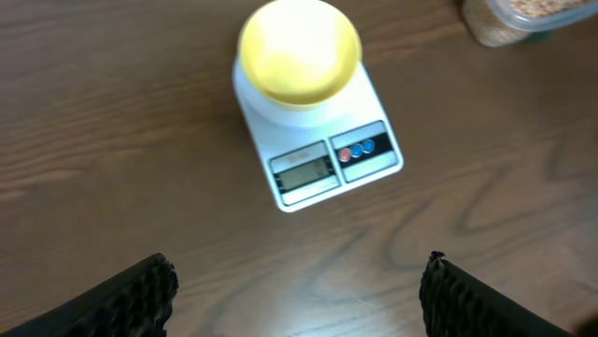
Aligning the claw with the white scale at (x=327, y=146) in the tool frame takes 3 cm right and 6 cm down.
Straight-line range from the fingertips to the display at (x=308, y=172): 24 cm.
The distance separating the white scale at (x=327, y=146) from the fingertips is 25 cm.
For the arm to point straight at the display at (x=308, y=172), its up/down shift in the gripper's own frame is 8 cm down.
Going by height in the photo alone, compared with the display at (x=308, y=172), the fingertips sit lower.
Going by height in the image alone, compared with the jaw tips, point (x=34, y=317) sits lower.
